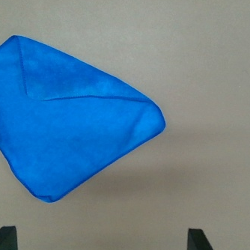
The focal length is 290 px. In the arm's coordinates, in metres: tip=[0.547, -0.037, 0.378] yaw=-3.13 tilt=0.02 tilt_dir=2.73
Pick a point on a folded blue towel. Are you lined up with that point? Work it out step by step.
Folded blue towel: pixel (59, 122)
Where the gripper would land: (111, 135)
Offset right in the image ≈ -0.097 m
Offset up in the image ≈ 0.025 m
Image right, in the arm's axes = (cos(yaw), sin(yaw)) = (cos(-3.13), sin(-3.13)) = (-1.000, -0.012)
Image up, in the arm's axes = (-sin(yaw), cos(yaw)) = (0.012, -1.000)
Move = offset right × image right + offset up × image up = -0.097 × (-1.000, -0.012) + 0.025 × (0.012, -1.000) = (0.097, -0.024) m
Target = tip + move = (0.547, -0.037) + (0.097, -0.024) = (0.644, -0.061) m
Length of the move = √(0.097² + (-0.024)²) = 0.100 m
Lined up (within 0.02 m)? 0.100 ≥ 0.02, so no
